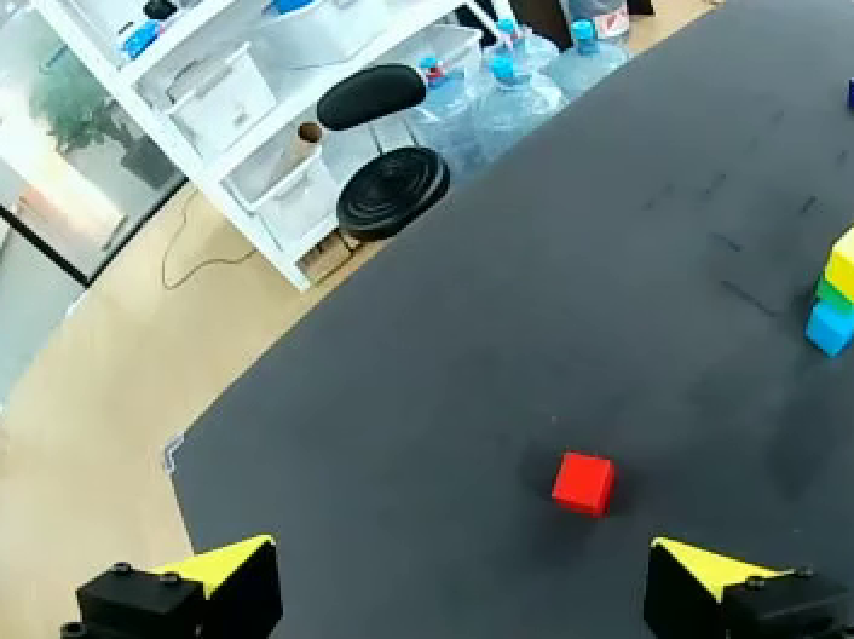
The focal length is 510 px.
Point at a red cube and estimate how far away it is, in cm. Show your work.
Pixel: (584, 482)
Endpoints: (576, 511), (591, 455)
Span in the image = √((591 − 576)² + (511 − 455)²) = 58 px
Real span ≈ 3.6 cm
Depth = focal length × real span / span in the image = 510 × 3.6 / 58 = 31.7 cm
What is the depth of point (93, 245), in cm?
263.8
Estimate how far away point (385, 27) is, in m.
1.318
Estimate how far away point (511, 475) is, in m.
0.351
